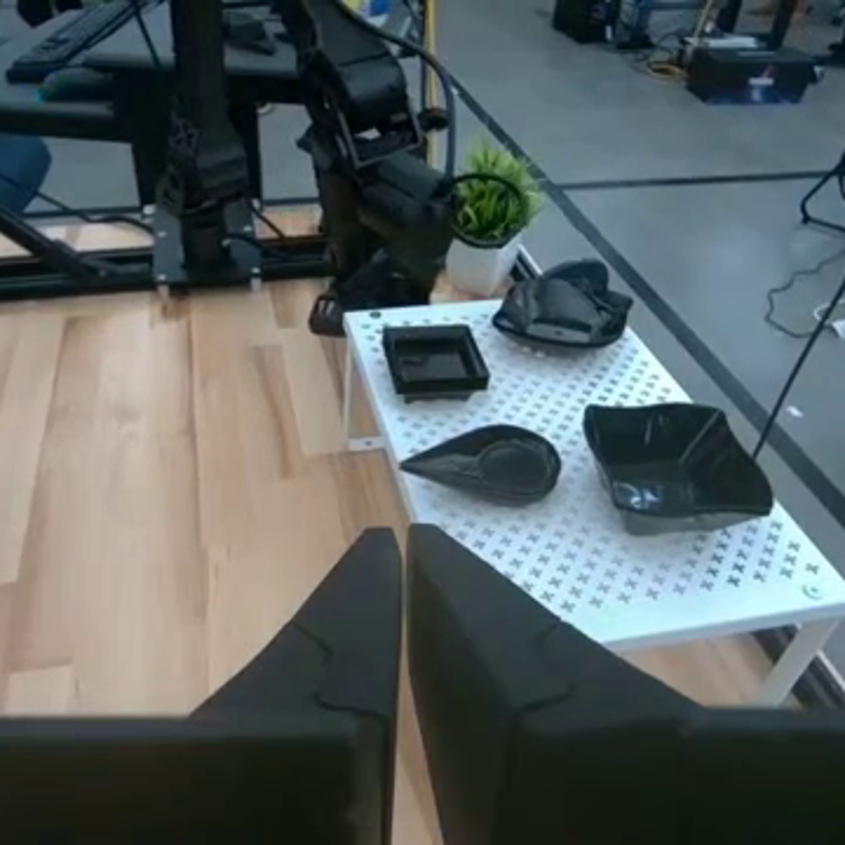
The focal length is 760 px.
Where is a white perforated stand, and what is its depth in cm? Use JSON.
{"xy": [679, 587], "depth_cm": 40.5}
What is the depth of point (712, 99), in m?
4.034
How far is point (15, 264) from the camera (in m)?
0.879
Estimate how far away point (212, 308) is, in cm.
85.5
